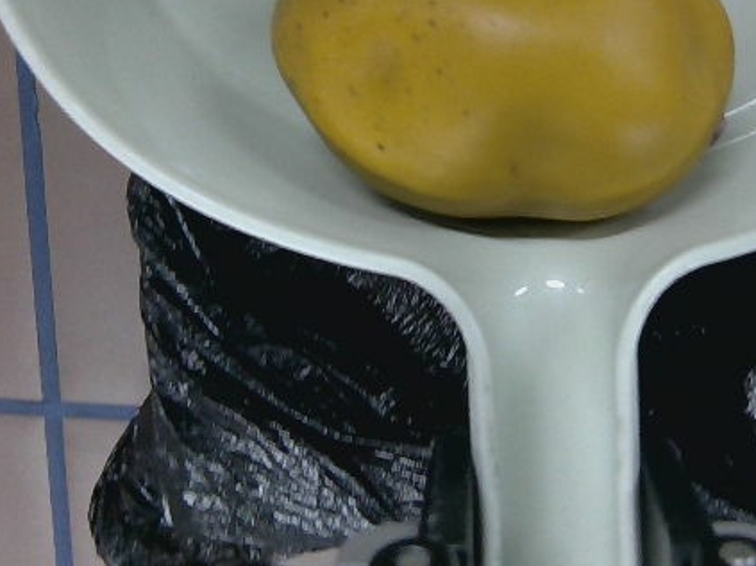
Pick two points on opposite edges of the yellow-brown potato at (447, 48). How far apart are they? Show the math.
Actual size ≈ 9.5 cm
Edge pixels: (274, 33), (732, 73)
Size in the image = sqrt((732 - 274)^2 + (73 - 33)^2) = 460 px
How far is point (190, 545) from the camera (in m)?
0.385
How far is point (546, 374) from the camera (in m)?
0.146
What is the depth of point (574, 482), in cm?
14.2
